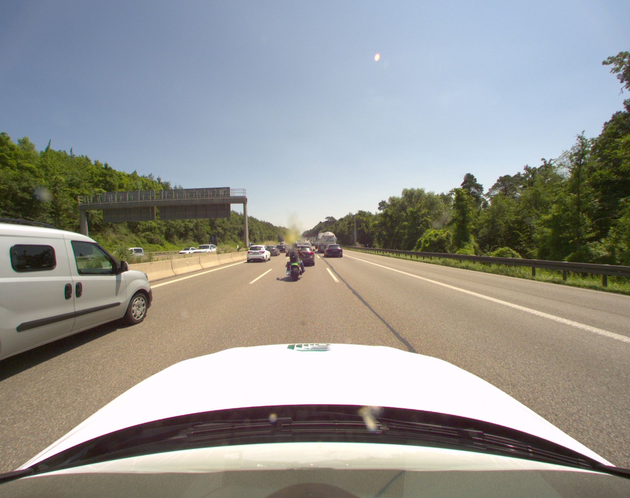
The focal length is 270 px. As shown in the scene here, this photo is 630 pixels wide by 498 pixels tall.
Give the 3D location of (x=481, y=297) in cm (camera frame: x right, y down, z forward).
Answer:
(447, 129, 738)

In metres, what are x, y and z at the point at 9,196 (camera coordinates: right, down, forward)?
(-37.76, -6.37, 31.23)

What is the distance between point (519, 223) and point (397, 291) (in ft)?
120

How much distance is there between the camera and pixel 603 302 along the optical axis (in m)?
6.75

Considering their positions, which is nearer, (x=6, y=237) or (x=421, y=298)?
(x=6, y=237)

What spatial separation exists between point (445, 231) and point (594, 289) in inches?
1317

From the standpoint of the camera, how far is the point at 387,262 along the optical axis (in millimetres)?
21523

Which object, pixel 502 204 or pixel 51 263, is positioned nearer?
pixel 51 263

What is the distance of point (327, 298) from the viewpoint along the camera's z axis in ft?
24.3

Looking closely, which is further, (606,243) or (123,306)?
(606,243)

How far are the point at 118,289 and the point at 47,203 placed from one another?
147 ft

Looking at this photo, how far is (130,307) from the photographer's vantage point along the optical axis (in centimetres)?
494

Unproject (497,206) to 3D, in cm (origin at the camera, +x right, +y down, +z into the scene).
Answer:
(2615, -612, 3915)

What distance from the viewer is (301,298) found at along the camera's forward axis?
24.7ft

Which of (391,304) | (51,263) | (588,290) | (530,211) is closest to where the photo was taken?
(51,263)

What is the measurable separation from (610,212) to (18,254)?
3358 cm

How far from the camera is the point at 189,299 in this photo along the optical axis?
7467 mm

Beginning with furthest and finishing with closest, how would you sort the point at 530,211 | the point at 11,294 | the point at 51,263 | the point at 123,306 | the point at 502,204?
1. the point at 502,204
2. the point at 530,211
3. the point at 123,306
4. the point at 51,263
5. the point at 11,294

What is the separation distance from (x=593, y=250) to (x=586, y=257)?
2.10ft

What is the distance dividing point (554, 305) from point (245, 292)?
318 inches

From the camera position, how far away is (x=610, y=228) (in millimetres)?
22957

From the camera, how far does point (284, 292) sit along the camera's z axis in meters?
8.46

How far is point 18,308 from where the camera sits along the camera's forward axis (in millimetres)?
2980
